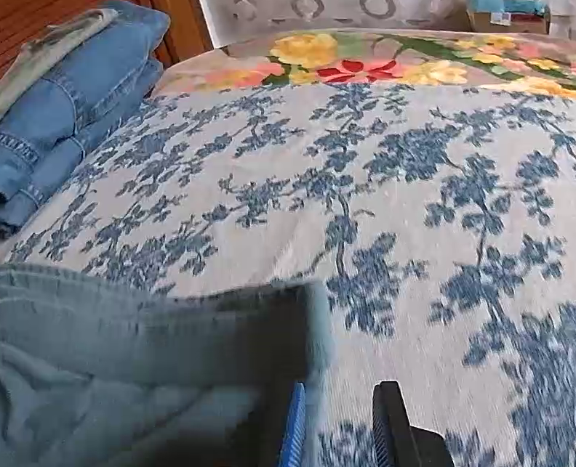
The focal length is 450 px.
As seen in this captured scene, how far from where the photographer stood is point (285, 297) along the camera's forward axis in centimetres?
18.2

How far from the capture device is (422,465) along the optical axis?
7.7 cm

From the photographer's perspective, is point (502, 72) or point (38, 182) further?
point (502, 72)

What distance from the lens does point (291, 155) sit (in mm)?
311

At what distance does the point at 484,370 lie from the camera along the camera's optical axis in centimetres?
15.8

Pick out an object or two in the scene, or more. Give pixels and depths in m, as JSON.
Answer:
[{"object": "bed", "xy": [524, 240], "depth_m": 0.203}, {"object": "box", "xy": [509, 7], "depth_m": 1.444}]

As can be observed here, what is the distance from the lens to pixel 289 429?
9.0cm

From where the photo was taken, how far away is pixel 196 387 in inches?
7.06

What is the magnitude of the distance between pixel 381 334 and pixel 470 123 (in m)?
0.183

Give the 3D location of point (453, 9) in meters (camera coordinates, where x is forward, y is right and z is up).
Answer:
(1.651, 0.649, 0.950)

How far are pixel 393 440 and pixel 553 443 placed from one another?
8.8cm

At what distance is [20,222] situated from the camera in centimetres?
34.6

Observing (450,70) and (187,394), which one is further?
(450,70)

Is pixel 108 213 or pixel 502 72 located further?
pixel 502 72

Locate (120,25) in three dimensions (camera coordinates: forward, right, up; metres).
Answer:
(0.416, -0.175, 0.216)

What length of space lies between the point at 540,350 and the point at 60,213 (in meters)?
0.348

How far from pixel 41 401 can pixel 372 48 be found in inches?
45.93

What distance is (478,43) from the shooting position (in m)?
1.075
